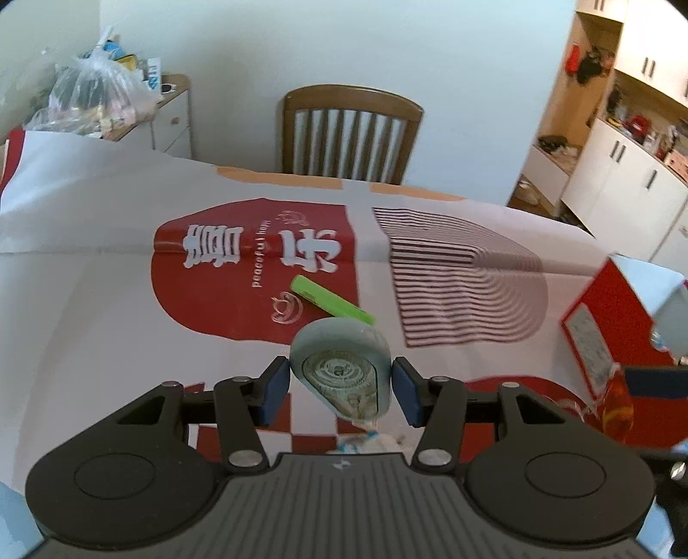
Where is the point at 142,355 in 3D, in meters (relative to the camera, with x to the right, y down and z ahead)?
(-0.164, 0.057, 0.226)

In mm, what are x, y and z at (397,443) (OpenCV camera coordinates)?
(41, 113, 211)

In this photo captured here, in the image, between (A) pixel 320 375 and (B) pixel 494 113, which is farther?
(B) pixel 494 113

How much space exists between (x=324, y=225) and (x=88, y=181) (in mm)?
404

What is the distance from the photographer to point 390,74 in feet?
2.854

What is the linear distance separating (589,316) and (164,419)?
0.380 metres

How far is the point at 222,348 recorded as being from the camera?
0.243m

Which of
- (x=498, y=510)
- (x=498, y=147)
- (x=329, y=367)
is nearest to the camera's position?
(x=498, y=510)

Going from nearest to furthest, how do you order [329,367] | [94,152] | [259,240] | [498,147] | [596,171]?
[329,367]
[259,240]
[94,152]
[498,147]
[596,171]

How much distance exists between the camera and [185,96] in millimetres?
805

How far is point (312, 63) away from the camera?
32.57 inches

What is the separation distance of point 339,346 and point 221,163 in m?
1.106

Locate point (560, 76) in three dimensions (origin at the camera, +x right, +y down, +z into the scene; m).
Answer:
(1.955, -1.876, 1.896)

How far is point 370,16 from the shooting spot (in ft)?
2.362

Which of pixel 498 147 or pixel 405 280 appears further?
pixel 498 147

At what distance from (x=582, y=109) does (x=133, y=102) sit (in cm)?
325.7

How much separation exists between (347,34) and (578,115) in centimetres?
264.0

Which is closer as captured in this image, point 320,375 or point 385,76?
point 320,375

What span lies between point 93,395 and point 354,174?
3.549 ft

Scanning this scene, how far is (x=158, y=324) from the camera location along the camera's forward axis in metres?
0.249

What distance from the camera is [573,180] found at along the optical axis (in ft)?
6.506

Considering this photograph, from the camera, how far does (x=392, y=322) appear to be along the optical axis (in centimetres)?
29.2

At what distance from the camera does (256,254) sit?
1.053 ft
